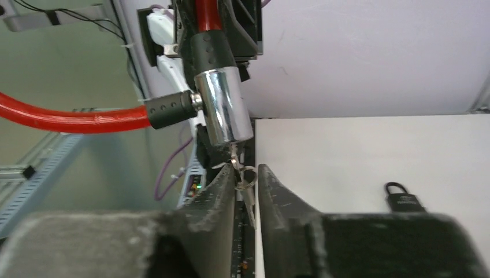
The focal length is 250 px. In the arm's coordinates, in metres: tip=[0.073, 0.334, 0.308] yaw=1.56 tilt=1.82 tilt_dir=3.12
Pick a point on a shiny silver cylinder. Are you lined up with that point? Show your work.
Shiny silver cylinder: at (229, 124)
Where the gripper would land if lowered straight down: (245, 169)
Offset right in the image ~ -0.006 m
Offset up in the image ~ -0.001 m
Image right, in the arm's axes = (cos(yaw), sin(yaw)) = (cos(1.56), sin(1.56)) = (0.011, 1.000)
Image up, in the arm's axes = (-sin(yaw), cos(yaw)) = (-1.000, 0.011)
Move = offset right * image right + offset up * image up = -0.006 * (0.011, 1.000) + (-0.001) * (-1.000, 0.011) = (0.001, -0.006) m
Goal = tip + move = (0.073, 0.334) + (0.001, -0.006) = (0.074, 0.328) m
Distance to move = sqrt(0.001**2 + (-0.006)**2) = 0.006 m
Lined up (within 0.02 m)? 0.006 < 0.02, so yes
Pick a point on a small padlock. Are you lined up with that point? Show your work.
Small padlock: at (404, 202)
Where the gripper would land if lowered straight down: (245, 169)
Offset right in the image ~ 0.270 m
Offset up in the image ~ 0.181 m (as if seen from straight overhead; perspective puts the point's pixel below the landing spot)
Image right, in the arm's axes = (cos(yaw), sin(yaw)) = (cos(1.56), sin(1.56)) = (0.011, 1.000)
Image up, in the arm's axes = (-sin(yaw), cos(yaw)) = (-1.000, 0.011)
Move = offset right * image right + offset up * image up = 0.270 * (0.011, 1.000) + 0.181 * (-1.000, 0.011) = (-0.178, 0.272) m
Goal = tip + move = (0.073, 0.334) + (-0.178, 0.272) = (-0.105, 0.606) m
Distance to move = sqrt((-0.178)**2 + 0.272**2) = 0.325 m
Lined up (within 0.02 m)? 0.325 >= 0.02, so no
